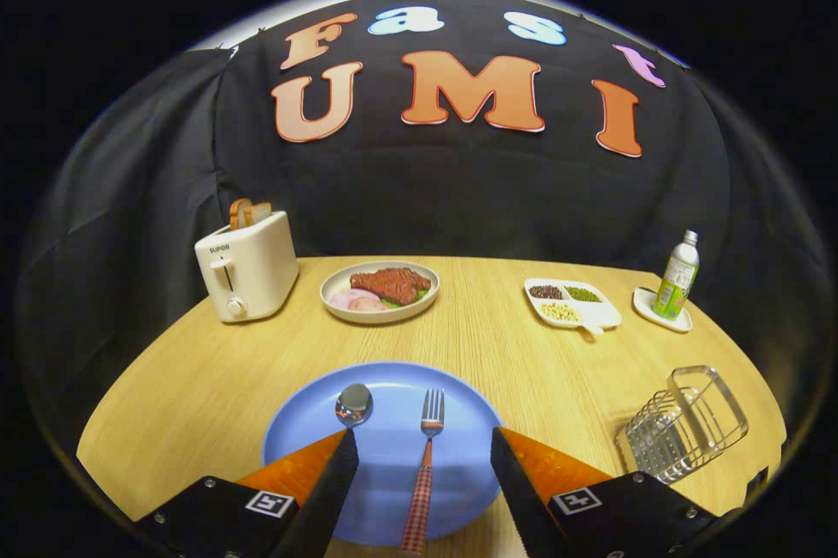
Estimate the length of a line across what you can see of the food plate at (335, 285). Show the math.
Physical size ≈ 20.8 cm
Opposite edges: (320, 292), (438, 292)
Size in pixels = 438 - 320 = 118 px
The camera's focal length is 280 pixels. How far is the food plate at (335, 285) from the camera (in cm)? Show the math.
Distance from the camera = focal length * physical size / size in pixels = 280 * 20.8 / 118 = 49.4 cm
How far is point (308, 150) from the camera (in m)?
0.605
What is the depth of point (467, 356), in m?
0.344
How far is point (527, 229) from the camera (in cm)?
67.7
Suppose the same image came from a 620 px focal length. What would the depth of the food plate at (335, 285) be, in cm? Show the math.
Distance from the camera = focal length * physical size / size in pixels = 620 * 20.8 / 118 = 109.3 cm
